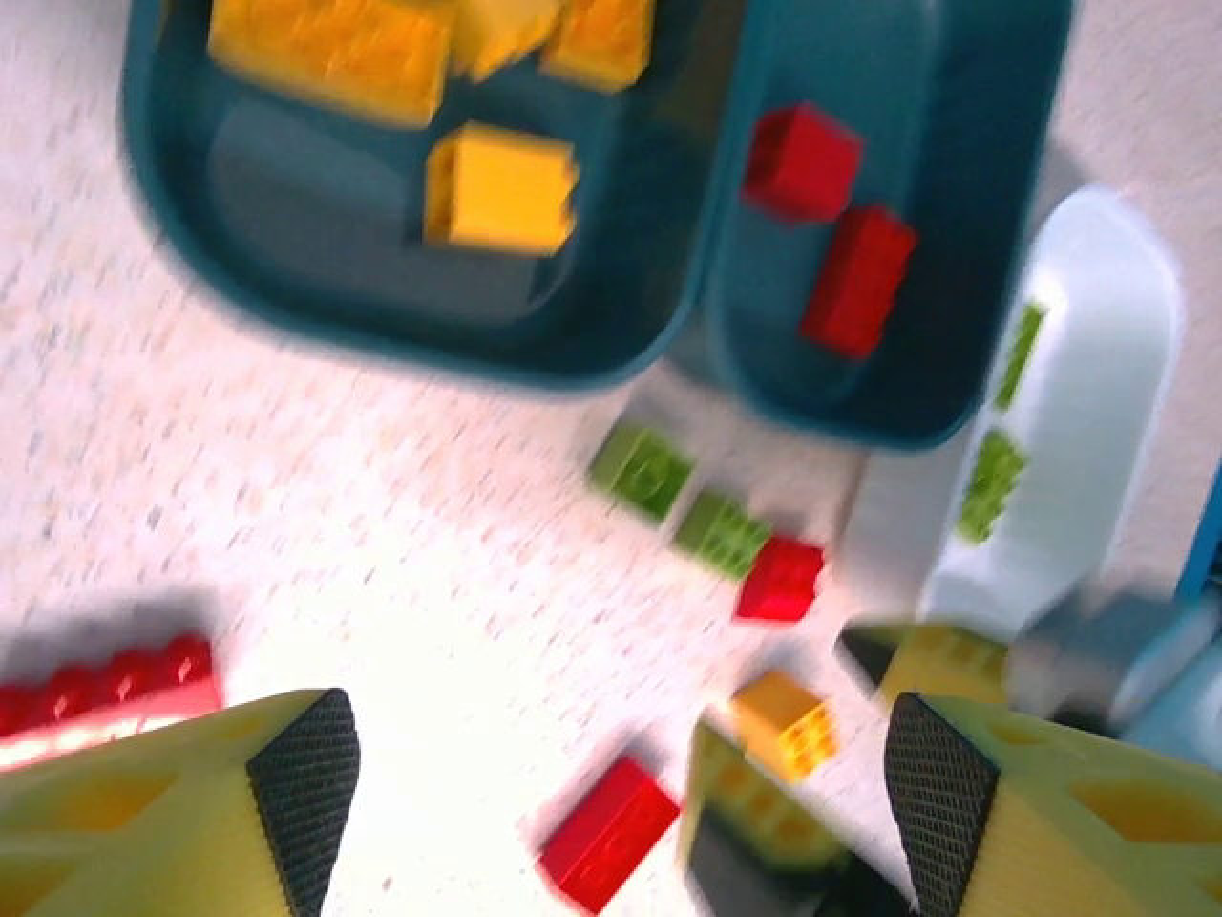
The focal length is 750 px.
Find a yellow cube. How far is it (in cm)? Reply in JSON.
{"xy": [783, 721], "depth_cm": 35.5}
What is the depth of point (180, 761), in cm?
7.0
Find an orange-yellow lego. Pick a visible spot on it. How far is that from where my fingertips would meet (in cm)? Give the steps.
Where the fingertips would meet: at (621, 730), depth ≈ 9.3 cm
Orange-yellow lego: at (499, 33), depth ≈ 23.1 cm
Forward = object depth - fingertip depth = 23.1 - 9.3 = 13.8 cm
Right of the fingertips ≈ -3.6 cm
Down from the fingertips ≈ -16.7 cm
Straight-line distance = √(forward² + right² + down²) = √(13.8² + (-3.6)² + (-16.7)²) = 22.0 cm
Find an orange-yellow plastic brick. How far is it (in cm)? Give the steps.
Position in the image: (367, 58)
Edges: (218, 63), (445, 63)
Size in the image = 445 - 218 = 227 px
Physical size ≈ 6.5 cm
Depth = focal length × physical size / size in the image = 750 × 6.5 / 227 = 21.5 cm
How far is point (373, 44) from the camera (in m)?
0.224
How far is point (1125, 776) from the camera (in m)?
0.069
